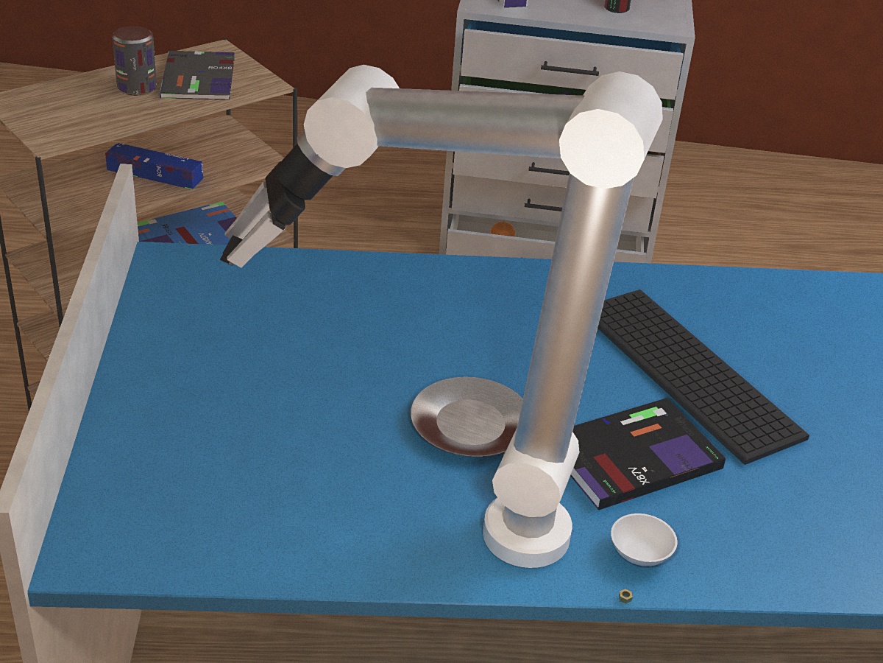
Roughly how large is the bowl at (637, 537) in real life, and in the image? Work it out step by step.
Actual size ≈ 9.1 cm
Endpoints: (611, 531), (675, 548)
Apparent size = sqrt((675 - 611)^2 + (548 - 531)^2) = 66 px
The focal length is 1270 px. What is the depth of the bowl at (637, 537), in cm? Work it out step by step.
Distance from the camera = focal length * actual size / apparent size = 1270 * 9.1 / 66 = 175.1 cm
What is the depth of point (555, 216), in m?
3.449
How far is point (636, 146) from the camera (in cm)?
132.8
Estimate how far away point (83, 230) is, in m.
2.315
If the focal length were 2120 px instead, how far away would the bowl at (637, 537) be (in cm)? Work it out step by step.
Distance from the camera = focal length * actual size / apparent size = 2120 * 9.1 / 66 = 292.3 cm
